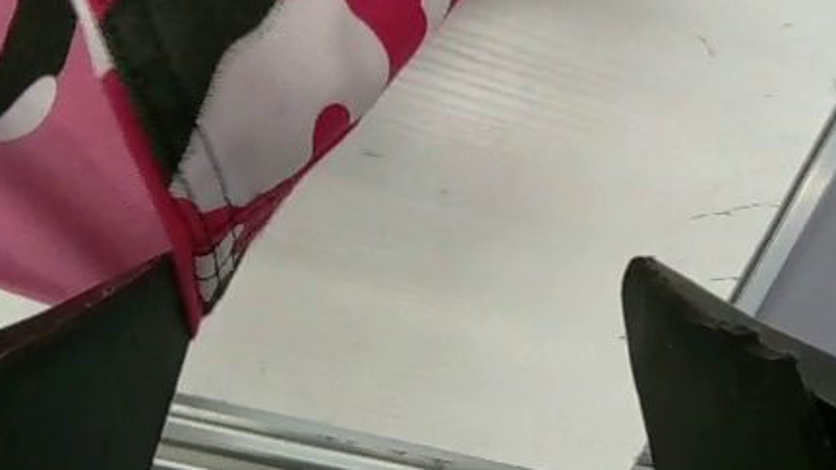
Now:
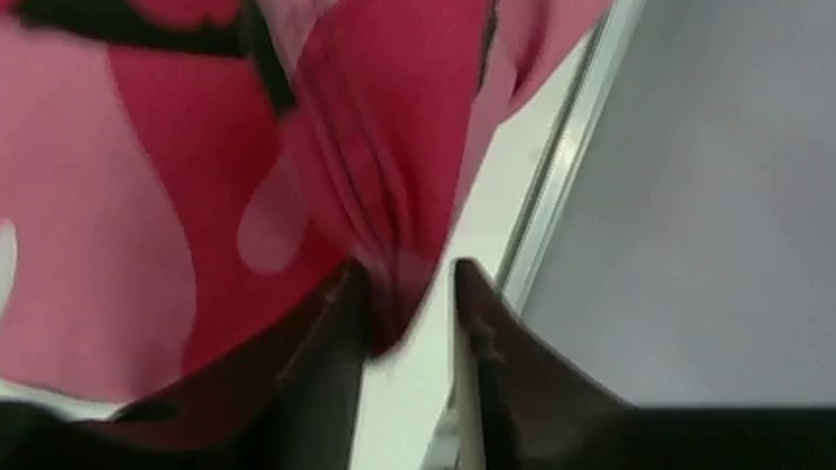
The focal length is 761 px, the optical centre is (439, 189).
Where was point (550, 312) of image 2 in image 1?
[830, 282]
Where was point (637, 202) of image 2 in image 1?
out of view
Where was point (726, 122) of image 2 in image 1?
out of view
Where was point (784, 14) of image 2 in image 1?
out of view
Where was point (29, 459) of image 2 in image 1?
on the gripper
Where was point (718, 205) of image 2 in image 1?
out of view
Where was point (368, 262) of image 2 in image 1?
on the gripper
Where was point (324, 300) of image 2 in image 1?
on the gripper
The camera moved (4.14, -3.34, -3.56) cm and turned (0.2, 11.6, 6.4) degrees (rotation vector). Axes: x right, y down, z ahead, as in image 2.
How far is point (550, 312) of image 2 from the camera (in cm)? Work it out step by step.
In image 1: (830, 282)
Lens distortion: small
Without the rotation = (830, 282) rotated by (-0.2, -11.6, -6.4) degrees = (659, 245)
Disparity in x = 659 - 550 = 109 px
Pixels from centre = 659 - 439 = 220 px
Depth = (focal length * move right - pixels from centre * move ahead) / disparity = (761 * 4.14 - 220 * (-3.56)) / 109 = (3150.54 - (-783.2)) / 109 = 3933.74 / 109 = 36.1 cm
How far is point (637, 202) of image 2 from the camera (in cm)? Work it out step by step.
In image 1: out of view, so can't triangulate
Depth ≈ 31.6 cm
